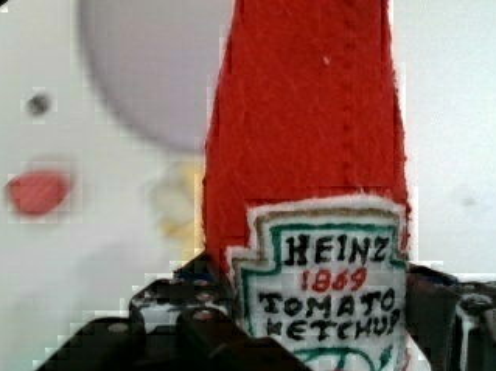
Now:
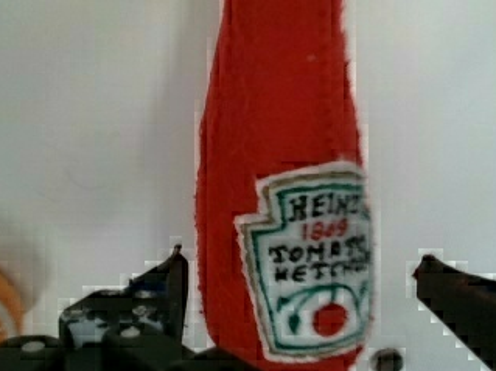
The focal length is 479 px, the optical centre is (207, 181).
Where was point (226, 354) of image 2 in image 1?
on the gripper
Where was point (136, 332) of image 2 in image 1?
on the gripper
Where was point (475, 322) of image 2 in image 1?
on the gripper
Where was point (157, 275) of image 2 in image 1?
on the gripper
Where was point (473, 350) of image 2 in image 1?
on the gripper
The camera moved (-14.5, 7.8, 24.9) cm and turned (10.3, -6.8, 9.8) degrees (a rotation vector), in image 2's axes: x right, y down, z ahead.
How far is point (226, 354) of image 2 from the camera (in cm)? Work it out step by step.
Same point in image 1: it moves with the camera, so can't triangulate
Depth ≈ 8.7 cm
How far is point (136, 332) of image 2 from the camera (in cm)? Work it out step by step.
Same point in image 1: it moves with the camera, so can't triangulate
Depth ≈ 10.1 cm
